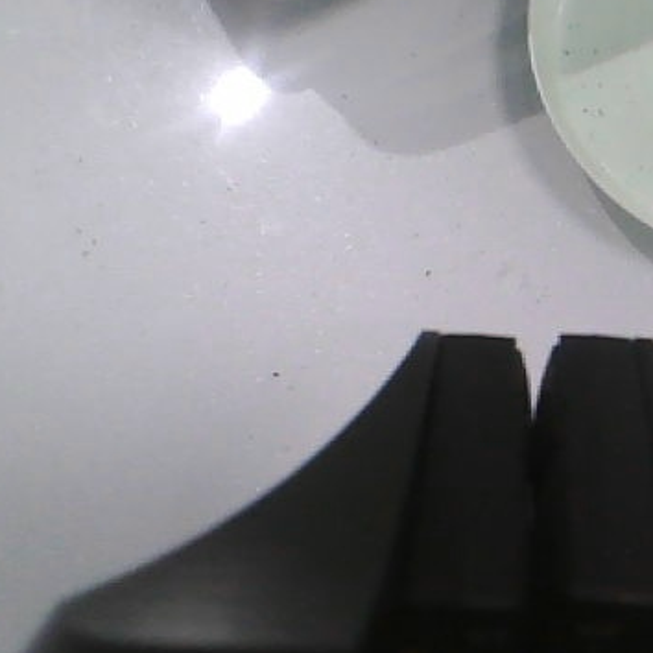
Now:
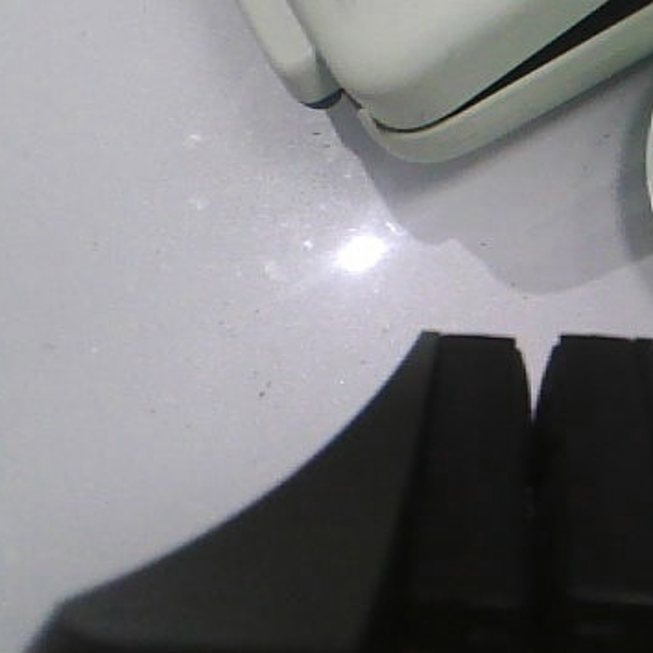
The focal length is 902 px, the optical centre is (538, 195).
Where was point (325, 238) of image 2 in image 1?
[160, 80]
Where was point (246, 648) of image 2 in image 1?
on the gripper
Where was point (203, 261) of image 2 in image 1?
[15, 99]
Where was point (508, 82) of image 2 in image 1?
out of view
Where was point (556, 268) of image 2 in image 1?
[423, 126]
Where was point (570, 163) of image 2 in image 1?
[445, 8]
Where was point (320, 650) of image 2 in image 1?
on the gripper
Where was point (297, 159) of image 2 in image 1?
out of view
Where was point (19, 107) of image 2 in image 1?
out of view
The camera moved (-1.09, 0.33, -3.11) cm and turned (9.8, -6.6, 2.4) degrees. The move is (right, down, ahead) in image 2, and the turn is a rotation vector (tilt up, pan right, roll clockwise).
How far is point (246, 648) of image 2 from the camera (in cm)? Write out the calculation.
Same point in image 1: it moves with the camera, so can't triangulate
Depth ≈ 5.5 cm
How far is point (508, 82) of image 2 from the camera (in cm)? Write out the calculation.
Same point in image 1: out of view, so can't triangulate
Depth ≈ 34.8 cm
